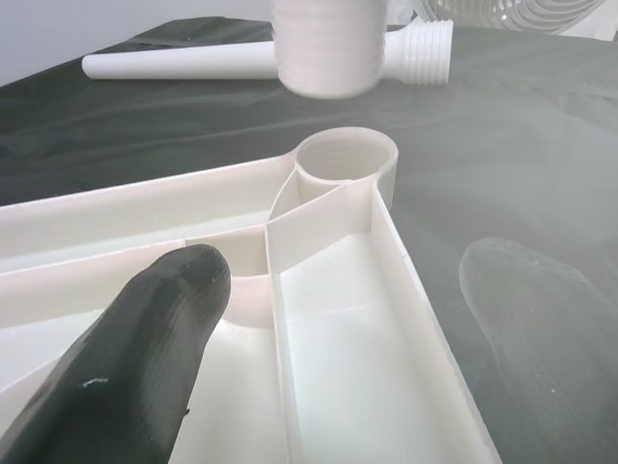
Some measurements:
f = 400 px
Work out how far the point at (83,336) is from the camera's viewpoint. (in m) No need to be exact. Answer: ~0.06 meters
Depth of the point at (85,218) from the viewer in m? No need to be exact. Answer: ~0.23 meters
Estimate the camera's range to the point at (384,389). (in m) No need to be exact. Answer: ~0.15 meters
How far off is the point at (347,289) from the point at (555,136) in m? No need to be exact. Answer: ~0.20 meters
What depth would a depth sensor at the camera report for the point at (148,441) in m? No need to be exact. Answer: ~0.06 meters
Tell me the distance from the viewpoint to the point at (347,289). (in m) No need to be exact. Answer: ~0.19 meters
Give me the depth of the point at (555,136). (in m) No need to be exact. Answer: ~0.28 meters
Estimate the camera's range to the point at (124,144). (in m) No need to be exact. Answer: ~0.34 meters
